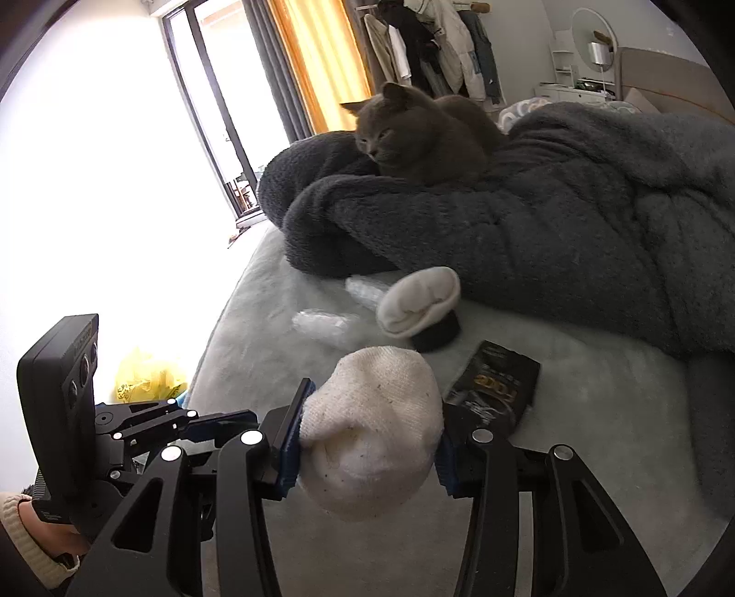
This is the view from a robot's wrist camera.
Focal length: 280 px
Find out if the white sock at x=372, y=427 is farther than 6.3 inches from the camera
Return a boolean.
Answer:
False
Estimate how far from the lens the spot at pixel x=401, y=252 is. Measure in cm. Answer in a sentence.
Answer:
The distance between the lens and the spot at pixel x=401, y=252 is 26.7 centimeters.
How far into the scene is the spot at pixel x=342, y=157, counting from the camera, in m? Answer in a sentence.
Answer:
The spot at pixel x=342, y=157 sits 0.340 meters from the camera.
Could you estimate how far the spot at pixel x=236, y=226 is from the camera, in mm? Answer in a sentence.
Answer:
The spot at pixel x=236, y=226 appears at a camera distance of 2143 millimeters.
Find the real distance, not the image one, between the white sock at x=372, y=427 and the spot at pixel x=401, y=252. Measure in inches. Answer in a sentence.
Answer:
The actual distance between the white sock at x=372, y=427 and the spot at pixel x=401, y=252 is close to 8.6 inches.
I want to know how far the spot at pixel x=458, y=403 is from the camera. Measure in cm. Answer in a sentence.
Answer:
The spot at pixel x=458, y=403 sits 16.7 centimeters from the camera.
